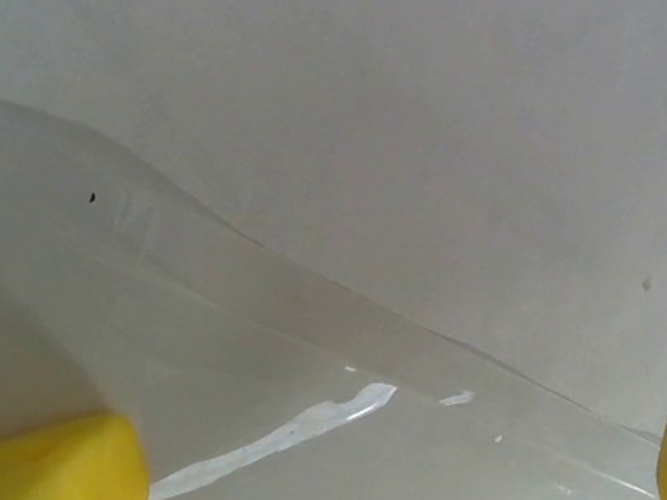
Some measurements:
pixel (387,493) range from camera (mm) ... 115
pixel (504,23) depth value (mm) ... 103
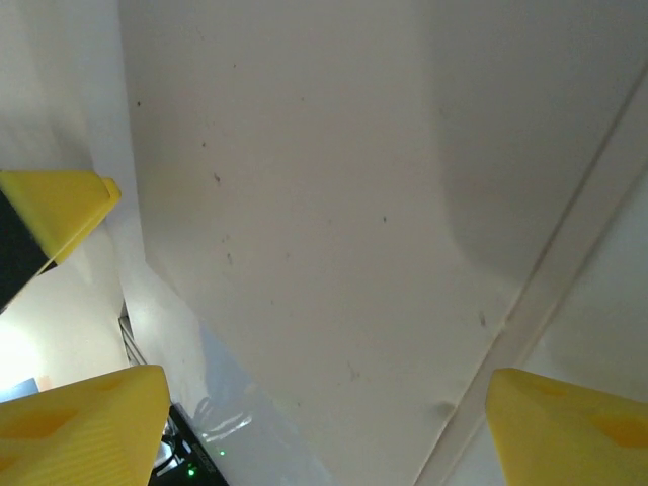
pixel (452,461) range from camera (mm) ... 128
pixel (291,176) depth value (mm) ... 155
